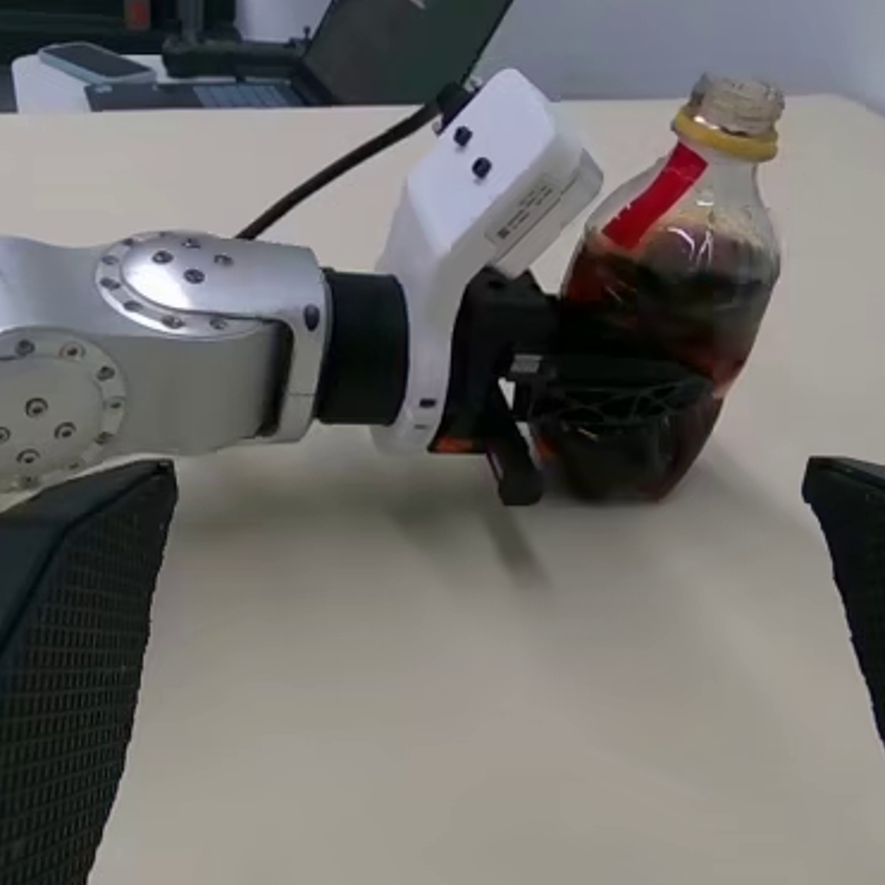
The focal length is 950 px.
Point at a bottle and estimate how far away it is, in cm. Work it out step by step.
Pixel: (676, 265)
Edges: (592, 496), (743, 81)
Span in the image = √((743 - 592)² + (496 - 81)²) = 442 px
True span ≈ 14.1 cm
Depth = focal length × true span / span in the image = 950 × 14.1 / 442 = 30.3 cm
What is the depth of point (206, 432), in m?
0.264
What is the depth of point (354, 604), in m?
0.279
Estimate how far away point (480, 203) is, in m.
0.250
